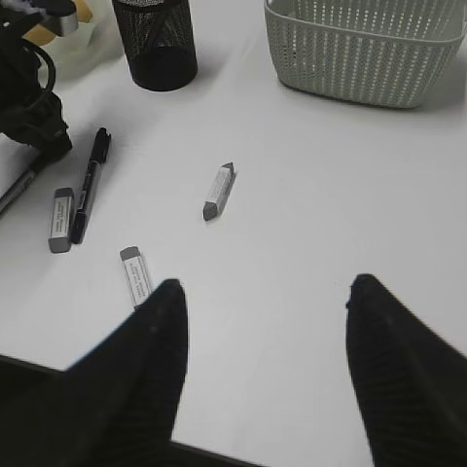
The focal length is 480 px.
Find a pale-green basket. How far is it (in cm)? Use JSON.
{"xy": [369, 49], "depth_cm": 45.1}
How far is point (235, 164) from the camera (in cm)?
45.1
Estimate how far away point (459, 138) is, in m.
0.478
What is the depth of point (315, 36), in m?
0.458
